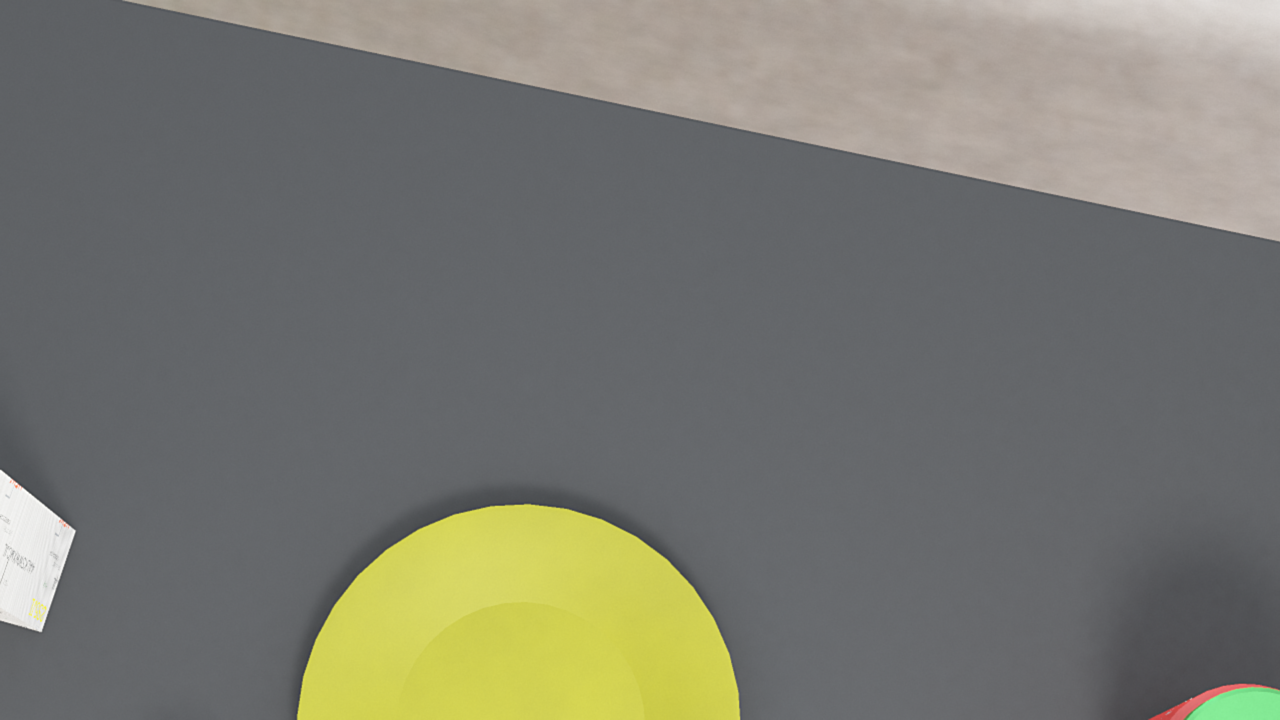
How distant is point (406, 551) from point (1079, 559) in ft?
1.037

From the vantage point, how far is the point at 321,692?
3.734 feet

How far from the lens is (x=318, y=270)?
120.4cm

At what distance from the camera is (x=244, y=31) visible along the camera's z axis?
4.047 ft

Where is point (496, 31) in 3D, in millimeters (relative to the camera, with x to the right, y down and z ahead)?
(-103, -236, 1787)

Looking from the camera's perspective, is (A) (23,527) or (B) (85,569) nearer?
(A) (23,527)

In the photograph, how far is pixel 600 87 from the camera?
6.078ft

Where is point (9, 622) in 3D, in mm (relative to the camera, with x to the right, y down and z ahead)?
(-294, 122, 1159)

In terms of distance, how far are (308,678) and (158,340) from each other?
0.184 metres

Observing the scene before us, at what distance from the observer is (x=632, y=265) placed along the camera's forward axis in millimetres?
1206

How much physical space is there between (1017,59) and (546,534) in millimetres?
619

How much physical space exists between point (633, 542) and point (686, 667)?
0.205ft

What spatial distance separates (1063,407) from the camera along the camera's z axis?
1190 millimetres

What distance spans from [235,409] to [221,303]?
0.053m

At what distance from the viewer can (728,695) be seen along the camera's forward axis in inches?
44.78

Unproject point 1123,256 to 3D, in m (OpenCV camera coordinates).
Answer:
(0.235, -0.050, 1.209)

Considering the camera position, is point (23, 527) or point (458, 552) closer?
point (23, 527)

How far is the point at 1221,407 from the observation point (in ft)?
3.907

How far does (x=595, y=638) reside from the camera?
3.800ft

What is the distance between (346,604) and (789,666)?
8.17 inches
